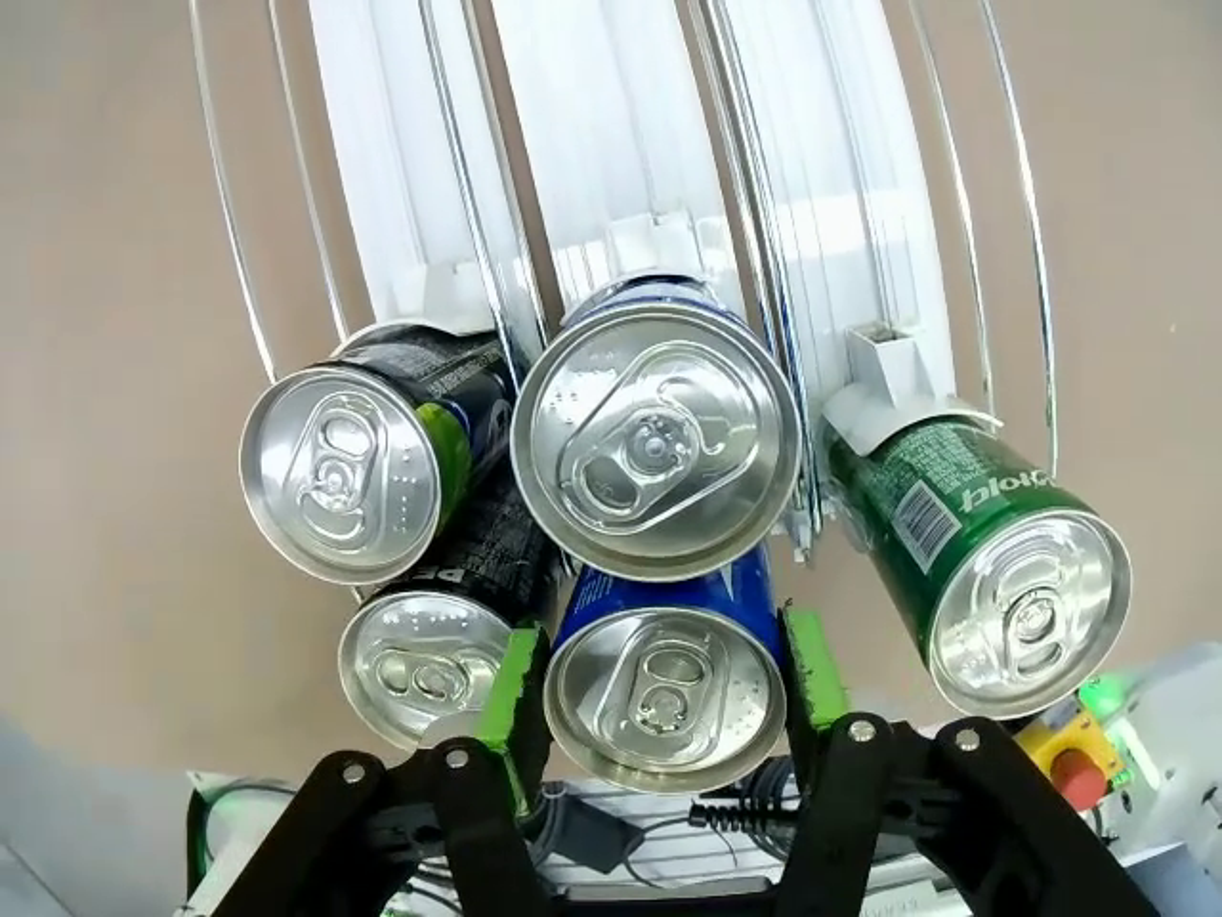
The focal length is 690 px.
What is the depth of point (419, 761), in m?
0.107
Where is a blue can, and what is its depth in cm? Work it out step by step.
Position in the image: (663, 692)
Opposite edges: (544, 692), (779, 663)
Size in pixels = √((779 - 544)² + (692 - 663)²) = 237 px
Actual size ≈ 4.7 cm
Depth = focal length · actual size / size in pixels = 690 · 4.7 / 237 = 13.7 cm
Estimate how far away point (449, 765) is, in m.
0.104
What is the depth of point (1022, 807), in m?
0.078
